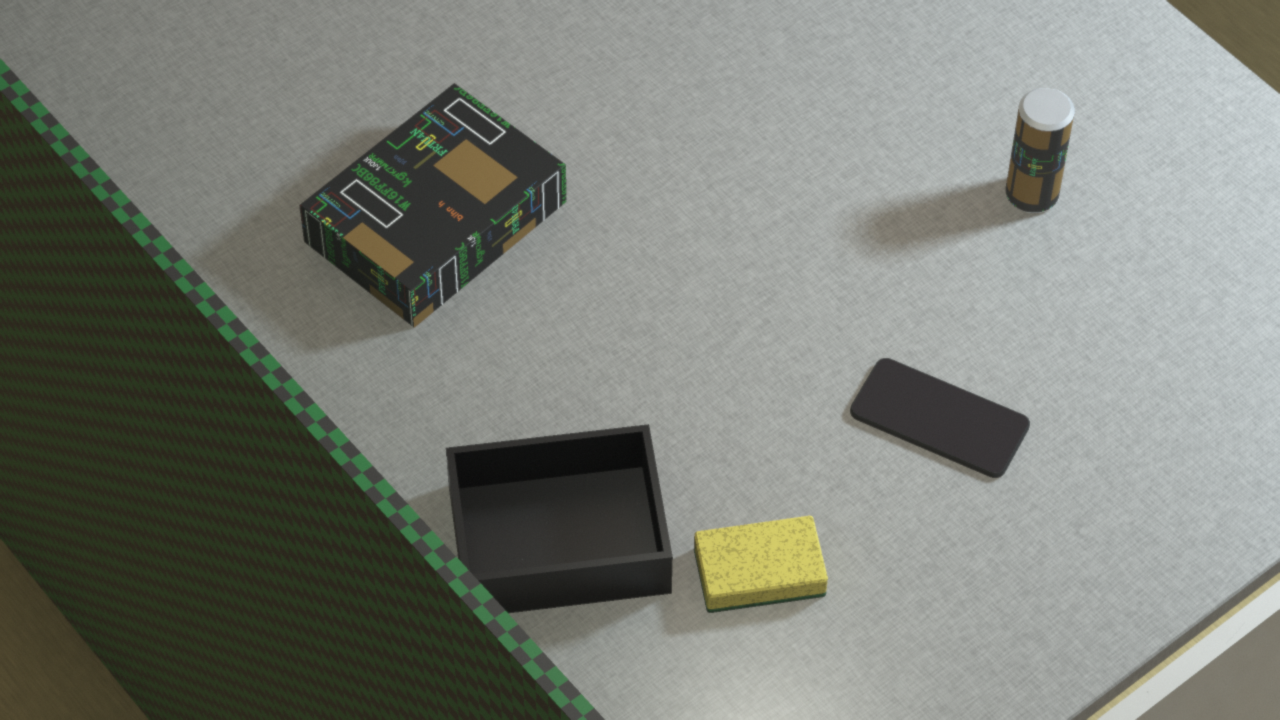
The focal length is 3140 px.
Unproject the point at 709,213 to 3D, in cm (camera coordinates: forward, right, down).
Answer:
(307.7, 6.8, -14.3)

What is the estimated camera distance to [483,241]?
9.835 feet

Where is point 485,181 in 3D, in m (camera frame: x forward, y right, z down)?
(3.022, -0.149, -0.172)

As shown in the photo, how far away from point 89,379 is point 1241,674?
1118mm

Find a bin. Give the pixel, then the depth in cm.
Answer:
(562, 518), 286.5 cm

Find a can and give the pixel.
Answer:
(1039,150)

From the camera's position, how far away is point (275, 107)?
10.340ft

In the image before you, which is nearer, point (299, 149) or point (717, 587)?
point (717, 587)

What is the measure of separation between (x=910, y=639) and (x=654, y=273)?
1.531 ft

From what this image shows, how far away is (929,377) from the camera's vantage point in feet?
9.690

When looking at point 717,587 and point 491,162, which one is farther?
point 491,162

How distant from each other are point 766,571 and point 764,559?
0.013 meters

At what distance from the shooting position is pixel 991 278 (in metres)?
3.033

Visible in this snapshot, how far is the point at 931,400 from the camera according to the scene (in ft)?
9.639

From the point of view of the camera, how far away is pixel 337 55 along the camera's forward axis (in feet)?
10.474

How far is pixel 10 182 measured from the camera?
2.866 m

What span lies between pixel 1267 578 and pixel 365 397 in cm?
84.9

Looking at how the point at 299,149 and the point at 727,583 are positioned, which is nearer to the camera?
the point at 727,583

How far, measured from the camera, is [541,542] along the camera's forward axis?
284.9 centimetres
